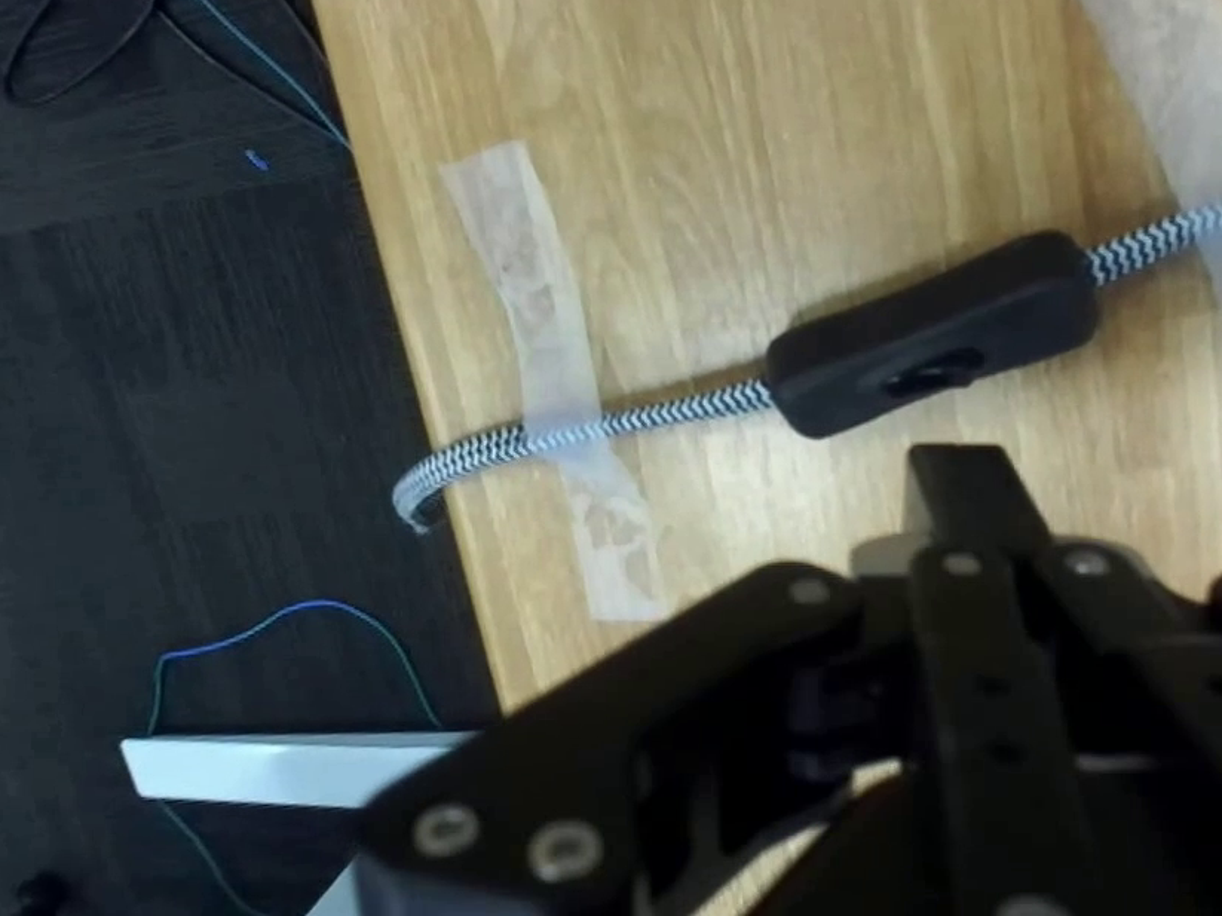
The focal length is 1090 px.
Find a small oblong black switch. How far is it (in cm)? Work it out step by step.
Location: (998, 312)
Endpoints: (771, 391), (1090, 278)
Apparent size = √((1090 − 771)² + (391 − 278)²) = 338 px
Actual size ≈ 5.8 cm
Depth = focal length × actual size / apparent size = 1090 × 5.8 / 338 = 18.7 cm
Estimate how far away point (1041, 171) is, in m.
0.193
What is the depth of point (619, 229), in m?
0.215
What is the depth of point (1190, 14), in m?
0.181
